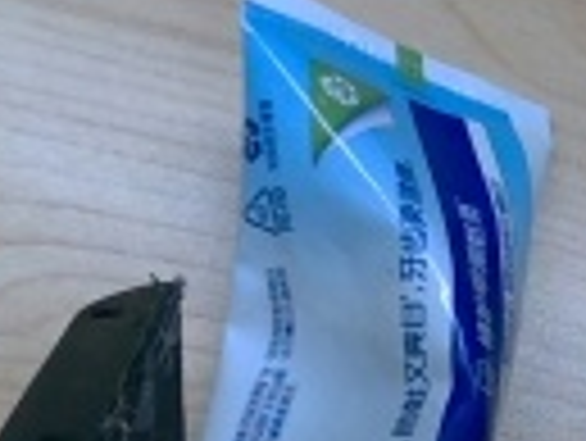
Looking at this photo, what's the depth of point <392, 302>? I need it in inches. Answer in JSON. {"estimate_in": 5.1}
Using depth, how far is point <247, 425> from point <542, 338>? I need it in inches. Answer in JSON. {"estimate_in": 2.1}
In this picture, how far from the camera is point <506, 238>? I need it in inches. Answer in JSON. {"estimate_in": 5.5}
Point <538, 88> is how far from the camera? I need it in inches. Answer in JSON. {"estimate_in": 7.0}
